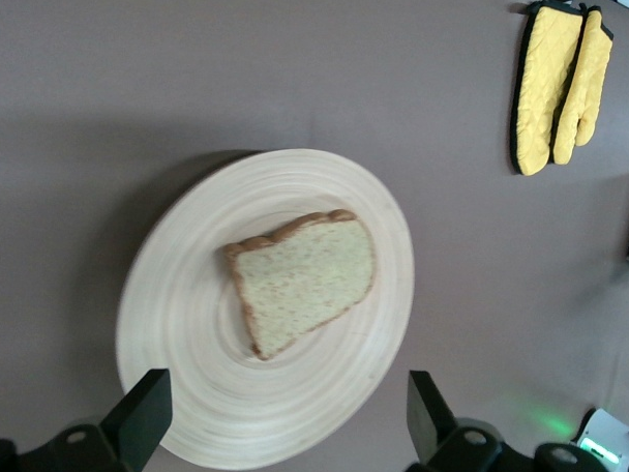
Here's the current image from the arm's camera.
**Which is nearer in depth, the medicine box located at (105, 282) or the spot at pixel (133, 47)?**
No medicine box in this image

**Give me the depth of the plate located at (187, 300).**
About 329 millimeters

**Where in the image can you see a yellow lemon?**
Yellow lemon not found

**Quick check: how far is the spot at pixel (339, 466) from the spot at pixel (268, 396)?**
About 196 millimeters

